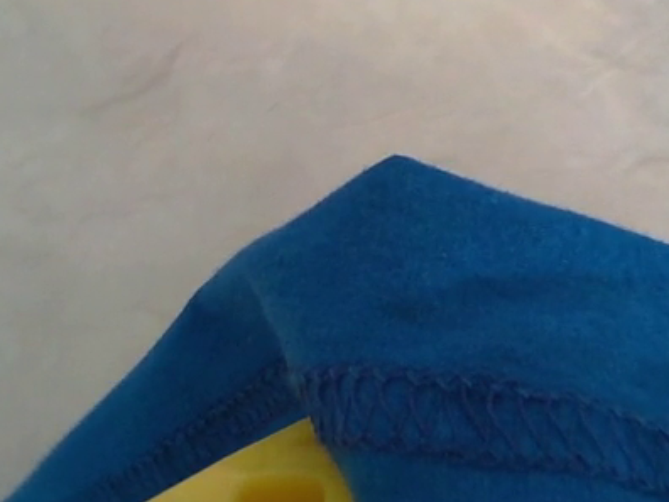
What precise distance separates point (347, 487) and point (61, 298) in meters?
0.24

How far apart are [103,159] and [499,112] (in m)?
0.26

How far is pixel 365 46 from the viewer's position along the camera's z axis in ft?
1.31

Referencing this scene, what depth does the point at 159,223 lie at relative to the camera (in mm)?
312

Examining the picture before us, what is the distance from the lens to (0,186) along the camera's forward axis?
28.6 cm

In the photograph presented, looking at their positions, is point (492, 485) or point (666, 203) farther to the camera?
point (666, 203)

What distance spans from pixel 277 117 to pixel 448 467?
303 mm

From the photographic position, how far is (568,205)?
0.44 m

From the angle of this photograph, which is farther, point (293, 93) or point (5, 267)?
point (293, 93)

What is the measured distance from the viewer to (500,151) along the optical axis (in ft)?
1.40

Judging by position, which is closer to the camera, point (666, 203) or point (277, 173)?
point (277, 173)

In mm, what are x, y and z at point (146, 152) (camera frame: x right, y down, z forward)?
(-89, -47, 319)

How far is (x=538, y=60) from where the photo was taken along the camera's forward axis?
18.67 inches

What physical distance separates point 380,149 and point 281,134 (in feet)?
0.20

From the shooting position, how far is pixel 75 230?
0.967 ft

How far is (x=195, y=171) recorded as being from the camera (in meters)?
0.33

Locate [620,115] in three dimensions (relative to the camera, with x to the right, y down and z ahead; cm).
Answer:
(22.5, -10.6, 50.0)
